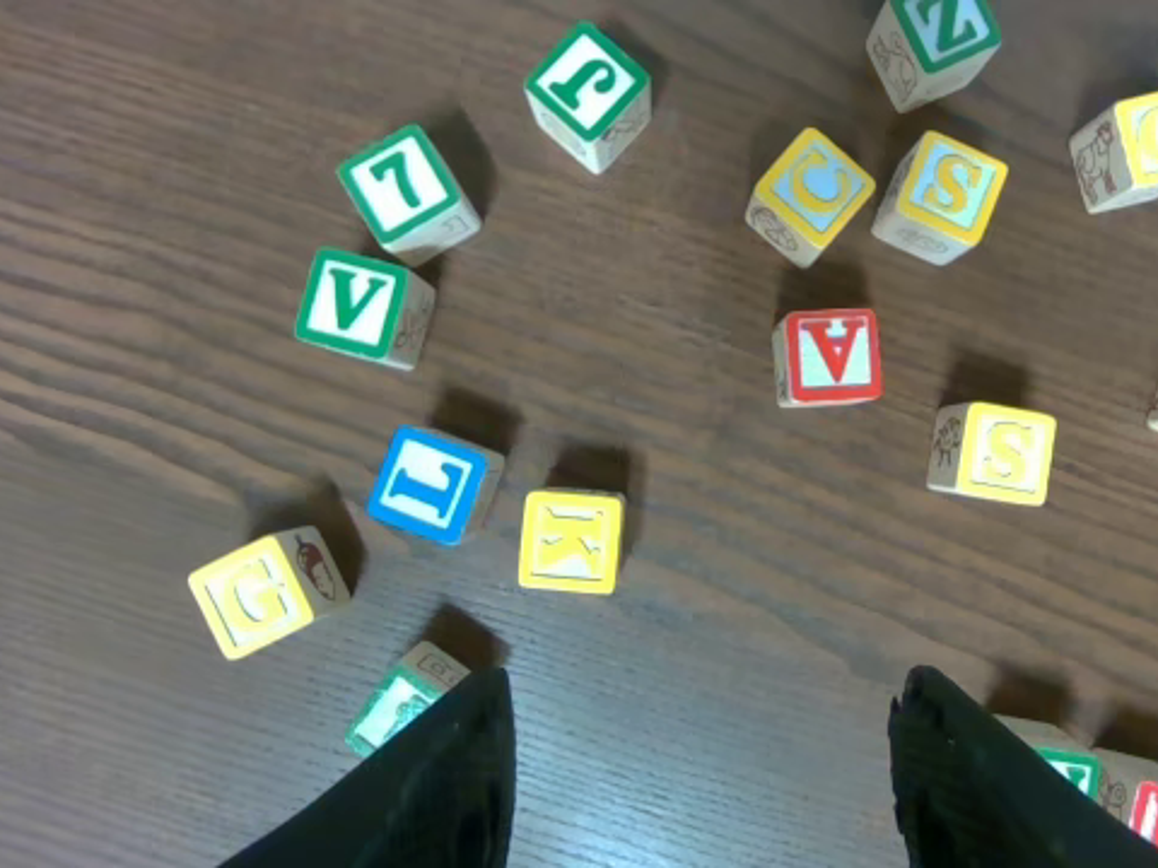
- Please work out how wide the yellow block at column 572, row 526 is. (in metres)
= 0.030
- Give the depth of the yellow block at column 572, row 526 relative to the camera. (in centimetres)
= 24.5
